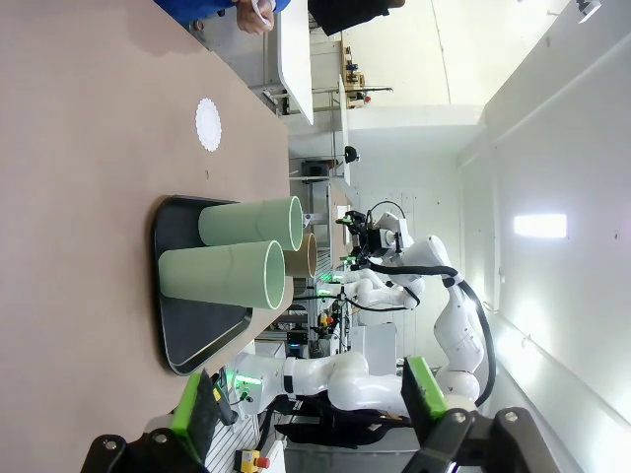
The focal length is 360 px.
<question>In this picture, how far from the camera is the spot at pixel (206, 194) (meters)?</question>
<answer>approx. 0.60 meters</answer>
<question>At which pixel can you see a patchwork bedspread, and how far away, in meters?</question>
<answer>This photo doesn't show any patchwork bedspread.</answer>
